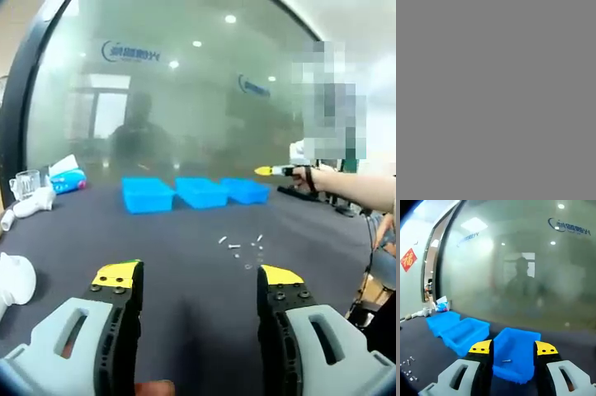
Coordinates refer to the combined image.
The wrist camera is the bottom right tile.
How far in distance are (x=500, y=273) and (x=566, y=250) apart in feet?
1.06

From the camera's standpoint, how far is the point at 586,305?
0.23 metres

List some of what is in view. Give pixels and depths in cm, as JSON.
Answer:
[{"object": "small fastener", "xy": [506, 360], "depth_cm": 18.6}]

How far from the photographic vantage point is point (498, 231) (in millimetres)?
371

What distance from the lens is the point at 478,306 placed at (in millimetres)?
502

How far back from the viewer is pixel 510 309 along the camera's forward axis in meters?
0.41

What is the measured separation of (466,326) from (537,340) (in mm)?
280

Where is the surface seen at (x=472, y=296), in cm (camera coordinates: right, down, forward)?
(-16.0, -0.7, 51.6)

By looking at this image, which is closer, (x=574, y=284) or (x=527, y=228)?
(x=574, y=284)

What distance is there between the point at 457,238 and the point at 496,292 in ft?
1.95

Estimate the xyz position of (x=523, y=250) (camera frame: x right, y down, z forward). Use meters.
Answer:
(0.106, -0.211, 0.330)

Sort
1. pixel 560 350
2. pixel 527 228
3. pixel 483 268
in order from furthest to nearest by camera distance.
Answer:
pixel 483 268 > pixel 527 228 > pixel 560 350

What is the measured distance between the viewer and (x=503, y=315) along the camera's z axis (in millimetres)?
432

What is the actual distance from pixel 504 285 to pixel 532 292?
13.1cm

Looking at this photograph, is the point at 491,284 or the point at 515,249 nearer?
the point at 515,249

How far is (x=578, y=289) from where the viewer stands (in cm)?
24.0

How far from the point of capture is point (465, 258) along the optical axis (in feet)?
1.65

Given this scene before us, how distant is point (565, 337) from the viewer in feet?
0.81
